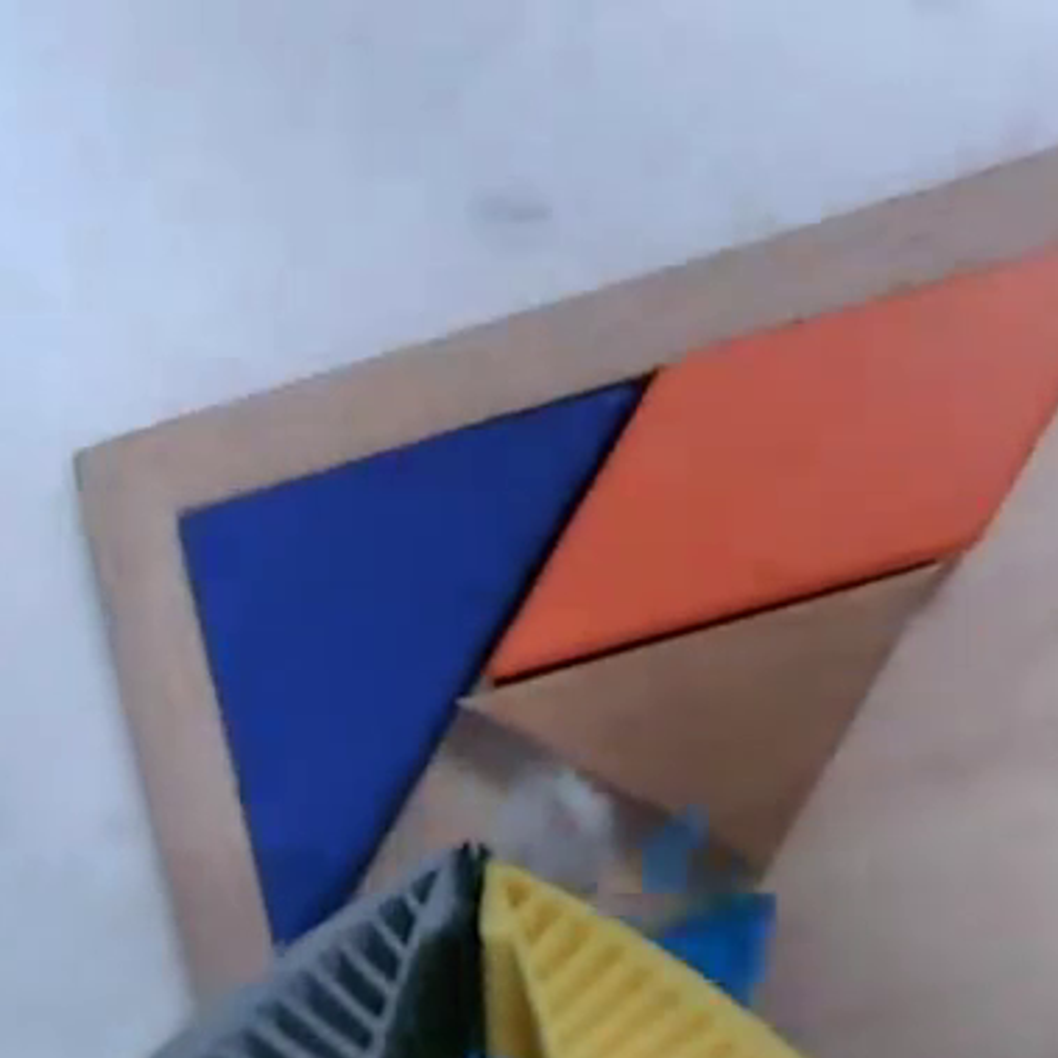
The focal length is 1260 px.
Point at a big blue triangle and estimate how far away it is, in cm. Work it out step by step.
Position in the image: (361, 626)
Endpoints: (200, 512), (475, 672)
Apparent size = sqrt((475 - 200)^2 + (672 - 512)^2) = 318 px
Physical size: about 3.3 cm
Depth = focal length * physical size / apparent size = 1260 * 3.3 / 318 = 13.1 cm
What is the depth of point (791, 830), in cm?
12.8
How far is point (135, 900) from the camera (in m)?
0.138
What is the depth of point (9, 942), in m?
0.139
